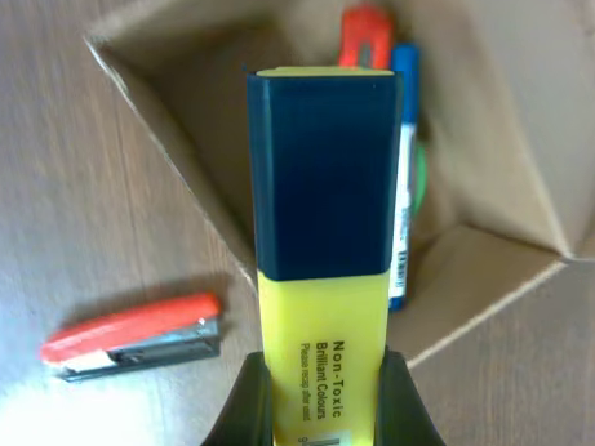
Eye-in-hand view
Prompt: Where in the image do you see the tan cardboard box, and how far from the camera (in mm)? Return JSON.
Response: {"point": [523, 105], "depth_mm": 198}

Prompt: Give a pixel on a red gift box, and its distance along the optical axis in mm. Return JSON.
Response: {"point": null, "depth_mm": null}

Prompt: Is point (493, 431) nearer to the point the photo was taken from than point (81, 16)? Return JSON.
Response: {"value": false}

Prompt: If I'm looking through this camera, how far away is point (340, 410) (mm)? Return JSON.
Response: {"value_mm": 81}

